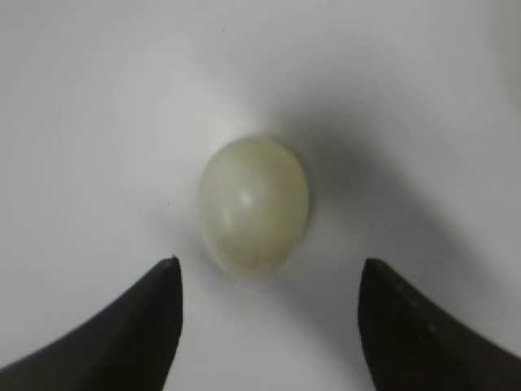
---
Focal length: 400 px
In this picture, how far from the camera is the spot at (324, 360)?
18.6 centimetres.
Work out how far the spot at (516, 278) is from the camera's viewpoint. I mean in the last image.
Around 17.7 centimetres.
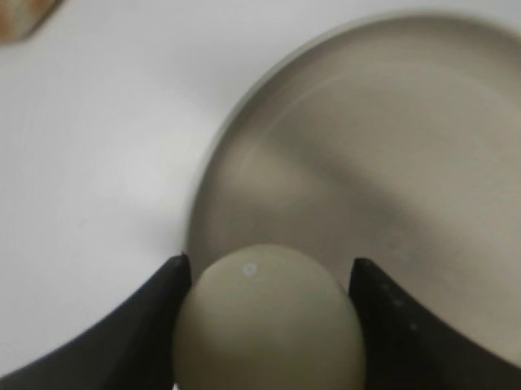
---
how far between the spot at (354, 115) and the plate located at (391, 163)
It comes to 3.0 centimetres.
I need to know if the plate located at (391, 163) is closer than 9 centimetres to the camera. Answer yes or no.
no
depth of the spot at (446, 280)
It's 19.8 centimetres away.
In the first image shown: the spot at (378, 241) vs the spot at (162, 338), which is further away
The spot at (378, 241), I'd say.
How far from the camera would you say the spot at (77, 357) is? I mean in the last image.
Somewhere near 6.9 centimetres.
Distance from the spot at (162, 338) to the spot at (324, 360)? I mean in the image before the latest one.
I get 11.0 centimetres.
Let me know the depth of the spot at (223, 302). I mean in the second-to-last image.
Roughly 18.3 centimetres.
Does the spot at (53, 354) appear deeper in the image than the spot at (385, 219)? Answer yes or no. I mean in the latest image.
no
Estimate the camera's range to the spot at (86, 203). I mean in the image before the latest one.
The spot at (86, 203) sits about 17.5 centimetres away.
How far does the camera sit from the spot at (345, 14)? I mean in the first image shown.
16.2 centimetres from the camera.
